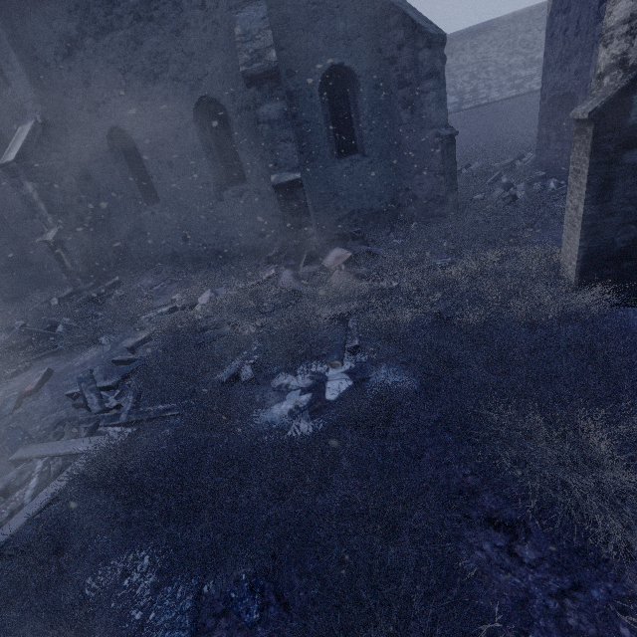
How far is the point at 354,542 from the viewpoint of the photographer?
2.09 metres

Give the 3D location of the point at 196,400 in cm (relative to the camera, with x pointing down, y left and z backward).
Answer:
(94, 140, -364)

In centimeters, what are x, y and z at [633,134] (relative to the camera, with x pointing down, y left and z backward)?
(-184, -316, -320)

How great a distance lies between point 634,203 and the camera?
346cm

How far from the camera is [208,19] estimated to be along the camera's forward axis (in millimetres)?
6301

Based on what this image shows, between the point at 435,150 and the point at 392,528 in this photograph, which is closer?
the point at 392,528

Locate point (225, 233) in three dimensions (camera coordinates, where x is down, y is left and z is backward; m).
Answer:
(-2.32, 2.54, -8.69)

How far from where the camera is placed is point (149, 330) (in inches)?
239

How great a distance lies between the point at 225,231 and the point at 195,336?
431 centimetres

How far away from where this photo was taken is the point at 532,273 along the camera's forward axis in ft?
15.3

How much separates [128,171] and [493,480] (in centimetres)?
1066

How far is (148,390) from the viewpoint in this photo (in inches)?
163

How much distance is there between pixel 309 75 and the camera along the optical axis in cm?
682

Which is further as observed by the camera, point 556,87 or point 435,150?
point 556,87

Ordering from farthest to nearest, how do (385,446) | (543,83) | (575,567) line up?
(543,83)
(385,446)
(575,567)

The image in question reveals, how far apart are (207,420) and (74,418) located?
2.08 m

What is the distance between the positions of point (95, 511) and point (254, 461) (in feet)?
4.40

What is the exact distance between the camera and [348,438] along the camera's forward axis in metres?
2.76

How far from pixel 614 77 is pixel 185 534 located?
5.53m

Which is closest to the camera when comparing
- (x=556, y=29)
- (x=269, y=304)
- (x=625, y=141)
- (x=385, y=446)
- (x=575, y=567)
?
(x=575, y=567)

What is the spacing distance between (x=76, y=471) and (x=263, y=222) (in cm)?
648

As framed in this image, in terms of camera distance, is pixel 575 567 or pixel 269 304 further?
pixel 269 304

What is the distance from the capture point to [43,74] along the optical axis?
26.2 ft
